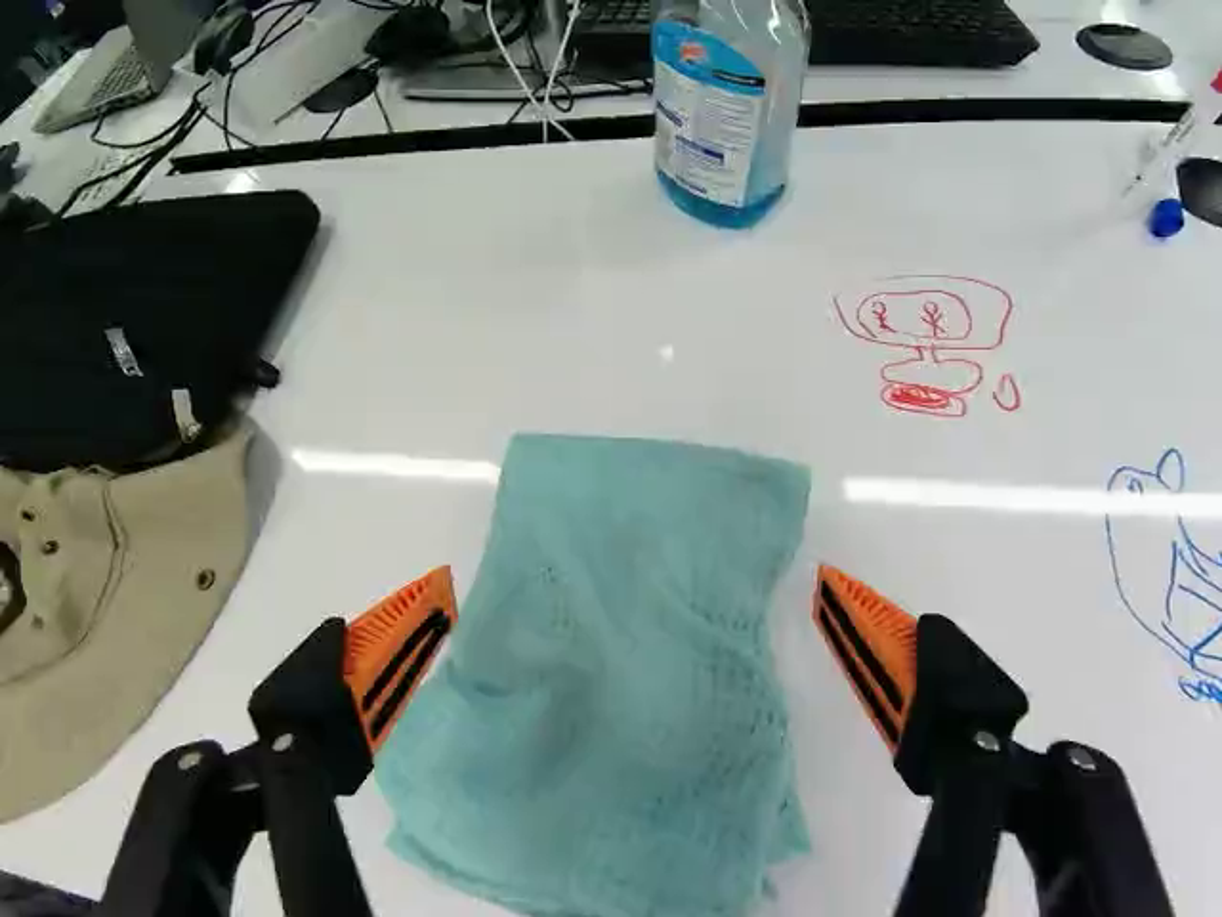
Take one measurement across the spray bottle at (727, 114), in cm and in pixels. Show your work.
Real size ~ 10.1 cm
Endpoints: (655, 114), (797, 114)
Apparent size = 797 - 655 = 142 px
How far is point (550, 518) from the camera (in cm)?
25.1
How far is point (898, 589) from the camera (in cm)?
24.2
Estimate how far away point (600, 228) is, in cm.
38.2
